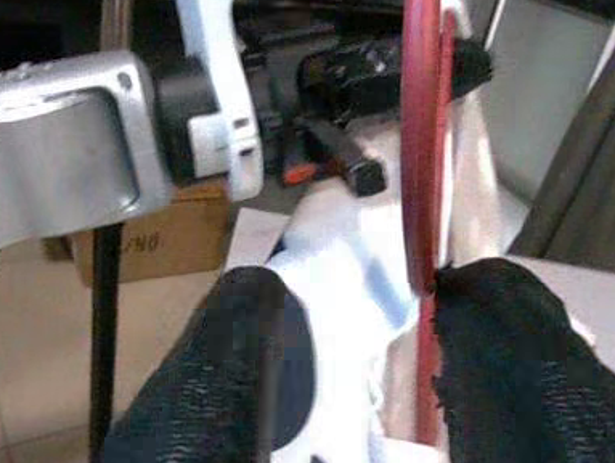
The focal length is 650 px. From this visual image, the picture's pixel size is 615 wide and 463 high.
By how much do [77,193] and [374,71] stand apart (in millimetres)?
117

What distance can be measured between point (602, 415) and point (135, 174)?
19.8 centimetres

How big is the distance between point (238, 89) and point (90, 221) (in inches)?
2.85

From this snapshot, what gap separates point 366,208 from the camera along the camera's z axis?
0.229 m

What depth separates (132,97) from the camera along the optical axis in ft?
0.728

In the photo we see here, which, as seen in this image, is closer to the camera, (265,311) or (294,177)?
(265,311)

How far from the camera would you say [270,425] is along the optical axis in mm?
67

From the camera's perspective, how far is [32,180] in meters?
0.217

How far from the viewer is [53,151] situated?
0.713 feet

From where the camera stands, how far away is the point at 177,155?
0.773 feet

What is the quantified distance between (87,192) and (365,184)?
10.0cm

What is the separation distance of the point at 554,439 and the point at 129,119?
19.4 centimetres

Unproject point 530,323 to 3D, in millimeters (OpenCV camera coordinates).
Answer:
(27, 11, 78)

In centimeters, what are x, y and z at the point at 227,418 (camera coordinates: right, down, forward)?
(-0.8, 1.8, 6.2)

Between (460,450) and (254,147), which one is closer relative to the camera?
(460,450)

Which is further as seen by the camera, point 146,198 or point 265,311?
point 146,198

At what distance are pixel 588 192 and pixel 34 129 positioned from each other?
1.217 metres

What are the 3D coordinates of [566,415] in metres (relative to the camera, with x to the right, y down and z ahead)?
(0.025, 0.018, 0.062)

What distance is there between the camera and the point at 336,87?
0.236 meters

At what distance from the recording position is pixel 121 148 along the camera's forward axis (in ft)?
0.761

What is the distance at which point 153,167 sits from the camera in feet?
0.767
